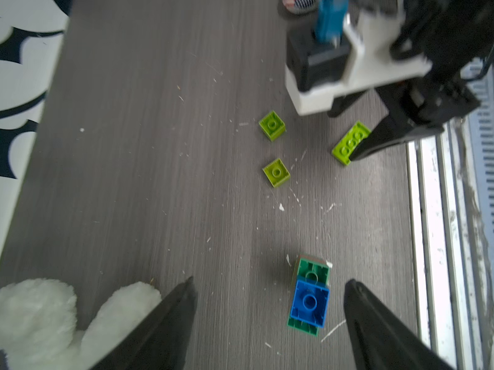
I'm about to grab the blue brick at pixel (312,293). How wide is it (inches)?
Roughly 1.3in

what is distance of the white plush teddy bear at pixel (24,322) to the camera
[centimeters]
Roughly 22.6cm

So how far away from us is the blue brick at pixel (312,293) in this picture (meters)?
Roughly 0.201m

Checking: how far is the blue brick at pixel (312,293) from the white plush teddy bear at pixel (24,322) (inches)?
Roughly 12.3in

